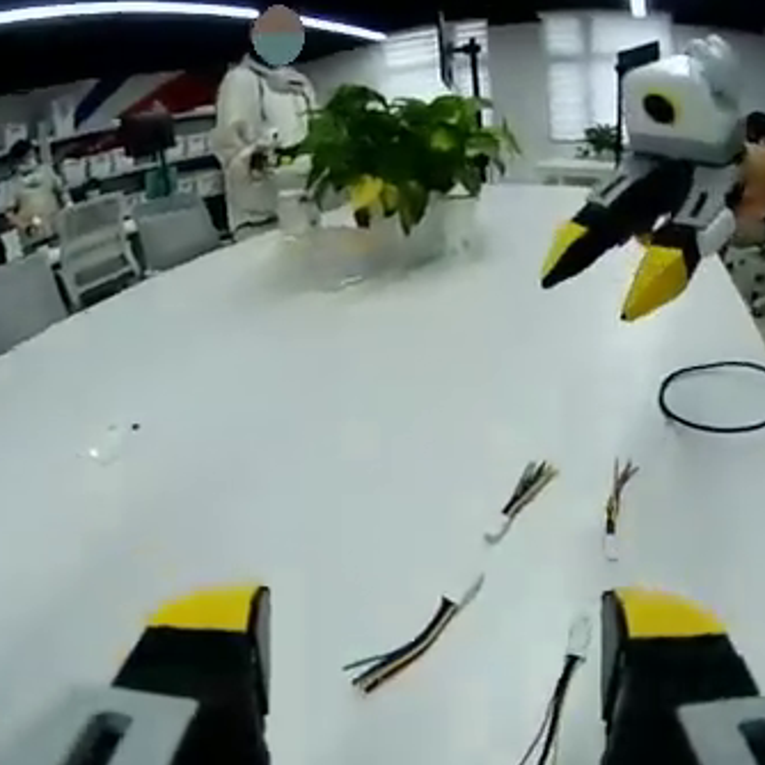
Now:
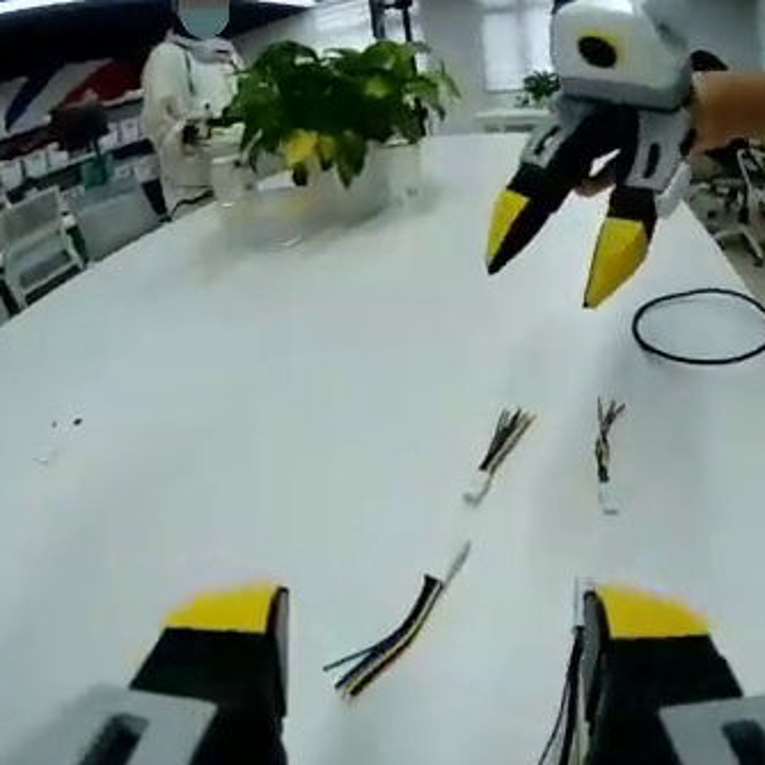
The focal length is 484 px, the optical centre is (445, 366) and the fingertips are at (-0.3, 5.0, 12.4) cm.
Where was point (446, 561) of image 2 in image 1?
[462, 588]
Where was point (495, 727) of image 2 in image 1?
[489, 735]
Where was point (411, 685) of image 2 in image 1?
[420, 691]
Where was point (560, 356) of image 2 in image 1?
[590, 413]
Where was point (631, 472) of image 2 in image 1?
[636, 527]
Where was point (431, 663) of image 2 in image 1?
[440, 674]
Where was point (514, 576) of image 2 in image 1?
[520, 608]
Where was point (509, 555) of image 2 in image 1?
[519, 590]
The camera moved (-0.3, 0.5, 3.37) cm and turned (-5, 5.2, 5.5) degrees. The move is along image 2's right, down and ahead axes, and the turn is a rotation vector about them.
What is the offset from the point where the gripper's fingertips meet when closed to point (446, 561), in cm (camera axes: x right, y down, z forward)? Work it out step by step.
In image 1: (462, 588)
Lens distortion: too large to triangulate
Depth by eye ≈ 21.5 cm
Right of the camera ≈ 0.0 cm
Down from the camera ≈ 9.2 cm
From the fingertips = (right, down, depth) − fingertips = (0.0, 9.2, 21.5) − (-0.3, 5.0, 12.4) = (0.3, 4.2, 9.1) cm
Between the fingers? no
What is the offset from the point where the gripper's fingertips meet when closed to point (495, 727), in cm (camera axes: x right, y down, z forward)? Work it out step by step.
In image 1: (489, 735)
Lens distortion: too large to triangulate
Depth by eye ≈ 14.3 cm
Right of the camera ≈ 1.9 cm
Down from the camera ≈ 13.5 cm
From the fingertips = (right, down, depth) − fingertips = (1.9, 13.5, 14.3) − (-0.3, 5.0, 12.4) = (2.2, 8.5, 1.9) cm
Between the fingers? no
